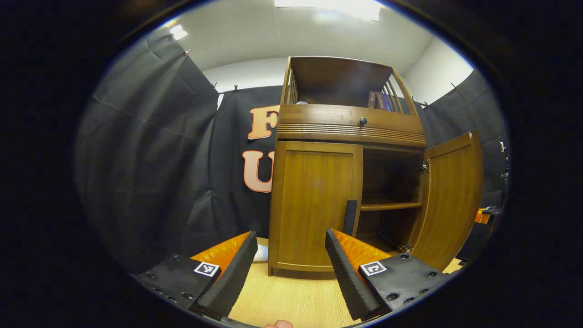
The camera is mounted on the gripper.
measured depth of the dark vertical handle near x=350, y=218: 37.8 centimeters
point x=265, y=243 depth: 73.2 centimeters
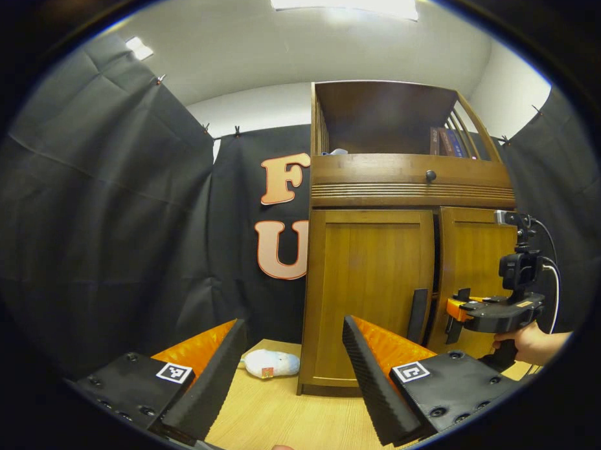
measured depth of point x=133, y=315: 51.4 centimeters
the small knob near x=430, y=176 depth: 40.6 centimeters
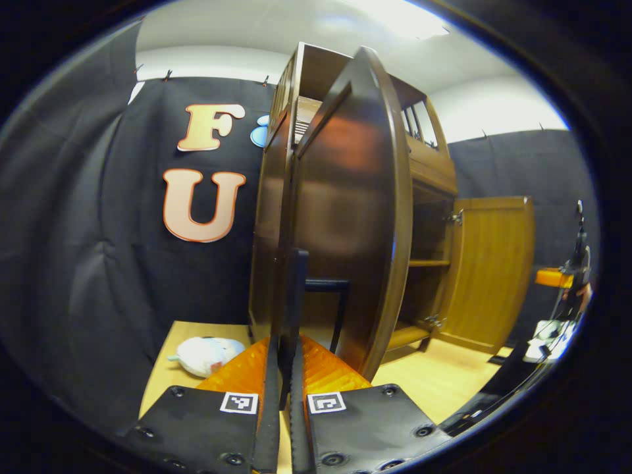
measured depth of the white soft toy near x=205, y=354: 37.1 centimeters
point x=455, y=209 depth: 57.9 centimeters
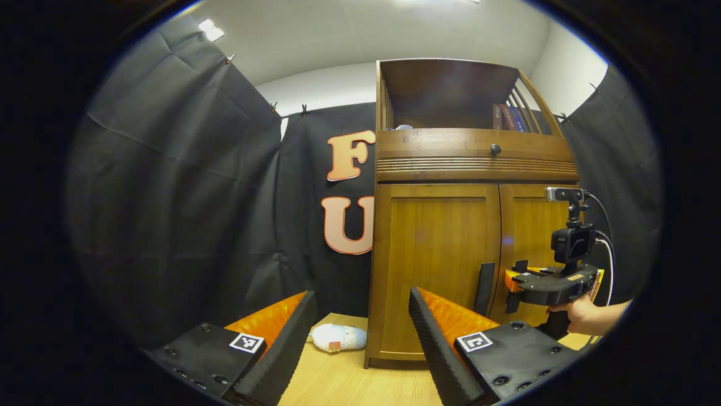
measured depth of the small dark knob near x=495, y=149: 37.2 centimeters
the shoe cabinet near x=472, y=162 depth: 40.9 centimeters
